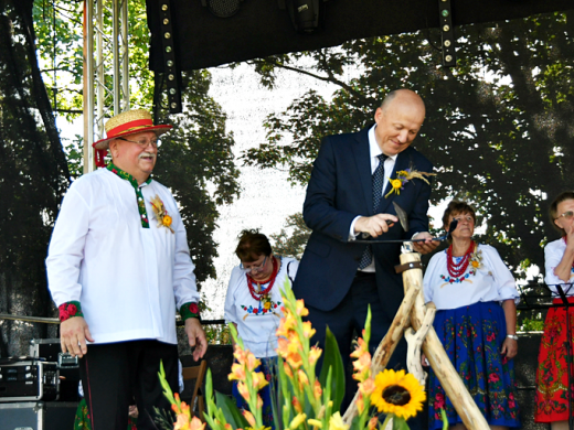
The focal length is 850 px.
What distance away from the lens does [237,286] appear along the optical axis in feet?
17.4

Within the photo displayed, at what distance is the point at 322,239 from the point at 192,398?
2.22 meters

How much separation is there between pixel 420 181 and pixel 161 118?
3.23m

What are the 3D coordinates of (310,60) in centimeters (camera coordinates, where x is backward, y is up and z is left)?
(-583, 106, -16)

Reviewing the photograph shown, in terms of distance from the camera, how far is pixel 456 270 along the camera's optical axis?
4.77 meters

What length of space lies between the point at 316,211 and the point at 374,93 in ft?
9.72

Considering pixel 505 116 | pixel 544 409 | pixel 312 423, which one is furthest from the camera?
pixel 505 116

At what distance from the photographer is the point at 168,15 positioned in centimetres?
573

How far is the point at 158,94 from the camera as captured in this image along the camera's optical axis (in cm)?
597

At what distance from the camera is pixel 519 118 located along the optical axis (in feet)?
18.1

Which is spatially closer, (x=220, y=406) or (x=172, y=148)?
(x=220, y=406)

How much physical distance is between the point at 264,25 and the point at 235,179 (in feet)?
3.55

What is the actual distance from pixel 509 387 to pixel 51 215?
10.3ft

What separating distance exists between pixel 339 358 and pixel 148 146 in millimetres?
2143

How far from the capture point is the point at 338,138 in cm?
316

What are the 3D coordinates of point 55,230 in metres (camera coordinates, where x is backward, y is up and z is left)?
(-3.06, -0.06, 0.83)

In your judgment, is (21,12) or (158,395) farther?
(21,12)

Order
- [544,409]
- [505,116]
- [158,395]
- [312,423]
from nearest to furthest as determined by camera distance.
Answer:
[312,423] → [158,395] → [544,409] → [505,116]

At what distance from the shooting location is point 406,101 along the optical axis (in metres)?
2.87

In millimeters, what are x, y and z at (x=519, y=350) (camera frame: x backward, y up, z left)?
(-5549, -883, -1518)

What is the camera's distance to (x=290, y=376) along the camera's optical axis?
119 centimetres

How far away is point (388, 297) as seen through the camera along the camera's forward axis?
2953 mm
